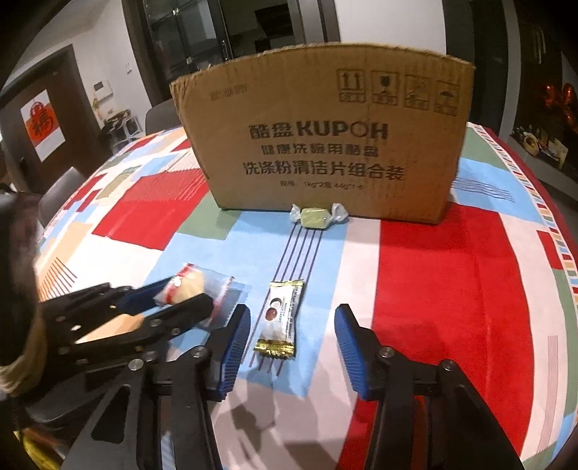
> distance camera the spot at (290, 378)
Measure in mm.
Roughly 125 mm
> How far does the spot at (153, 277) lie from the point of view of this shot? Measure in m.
Roughly 0.197 m
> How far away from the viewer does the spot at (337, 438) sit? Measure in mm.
Roughly 94 mm
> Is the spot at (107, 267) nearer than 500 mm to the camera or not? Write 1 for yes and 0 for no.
1
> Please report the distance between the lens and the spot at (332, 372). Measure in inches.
Roughly 4.9 in
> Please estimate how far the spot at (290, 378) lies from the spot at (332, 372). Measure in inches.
Roughly 1.0 in
